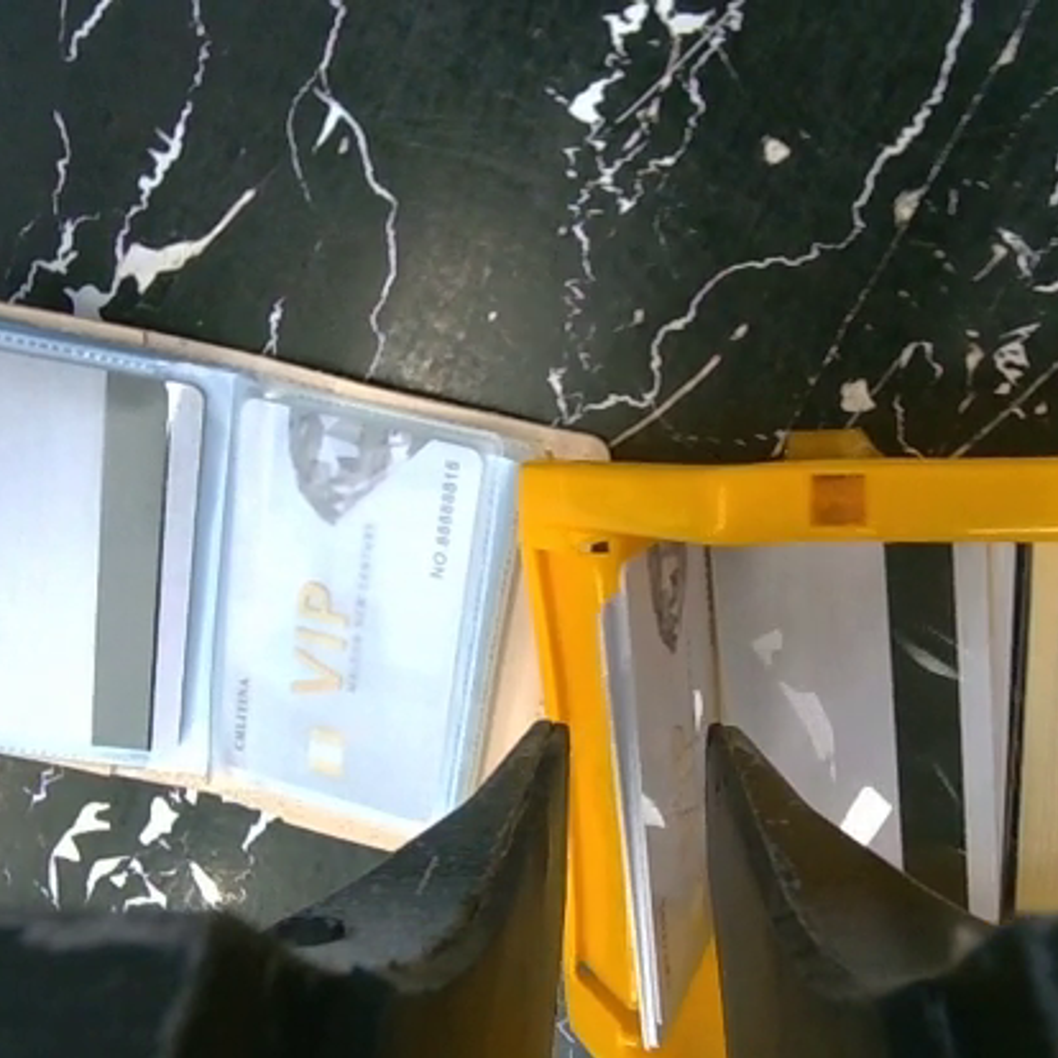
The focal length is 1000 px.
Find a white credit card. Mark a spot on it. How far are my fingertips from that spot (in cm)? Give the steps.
Where the fingertips would meet: at (639, 754), depth ≈ 14.9 cm
White credit card: at (348, 675), depth ≈ 21.8 cm
Forward = object depth - fingertip depth = 21.8 - 14.9 = 6.9 cm
Right of the fingertips ≈ -6.4 cm
Down from the fingertips ≈ -0.8 cm
Total distance = √(forward² + right² + down²) = √(6.9² + (-6.4)² + (-0.8)²) = 9.4 cm
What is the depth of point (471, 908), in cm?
8.1
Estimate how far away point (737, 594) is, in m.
0.200
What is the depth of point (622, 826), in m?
0.173
